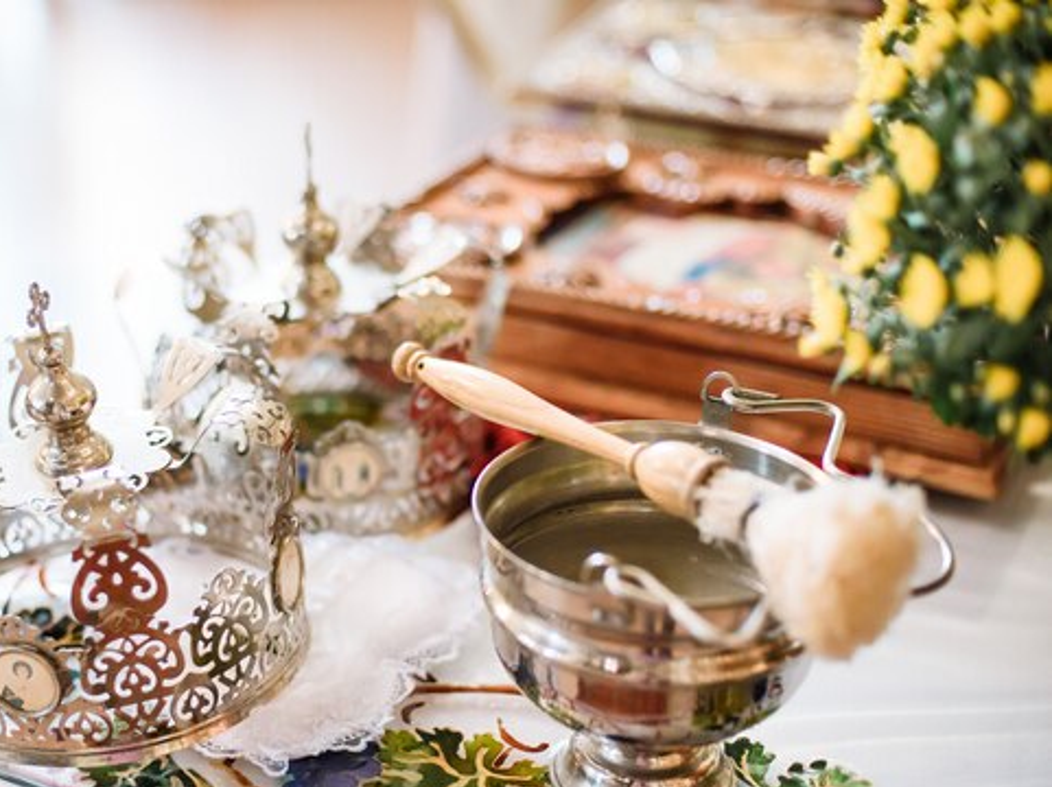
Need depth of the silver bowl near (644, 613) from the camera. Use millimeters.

Roughly 832 millimeters.

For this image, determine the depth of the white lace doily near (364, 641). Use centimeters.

Roughly 103.1 centimeters.

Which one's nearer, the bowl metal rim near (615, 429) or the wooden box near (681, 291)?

The bowl metal rim.

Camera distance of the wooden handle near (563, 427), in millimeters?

Roughly 896 millimeters.

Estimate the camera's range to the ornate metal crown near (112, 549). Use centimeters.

Roughly 93.4 centimeters.

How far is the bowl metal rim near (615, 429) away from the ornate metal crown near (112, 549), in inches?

Roughly 8.9 inches.

